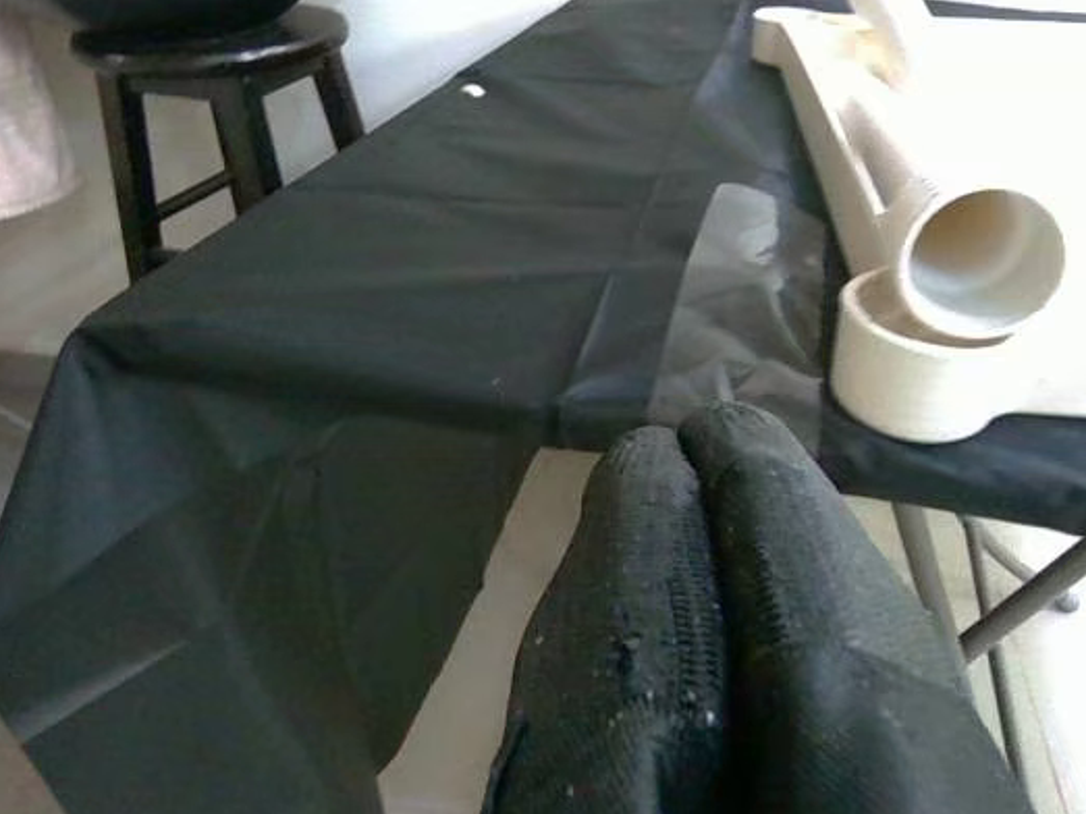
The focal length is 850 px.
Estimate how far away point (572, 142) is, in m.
0.484
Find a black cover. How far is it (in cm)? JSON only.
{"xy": [464, 283], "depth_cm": 34.4}
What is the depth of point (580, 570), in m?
0.069
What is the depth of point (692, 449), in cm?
8.6
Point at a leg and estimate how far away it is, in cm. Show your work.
Location: (237, 102)
Edge pixels: (223, 149), (271, 137)
Size in pixels = √((271 − 223)² + (149 − 137)²) = 49 px
Real size ≈ 5.0 cm
Distance = focal length × real size / size in pixels = 850 × 5.0 / 49 = 86.7 cm
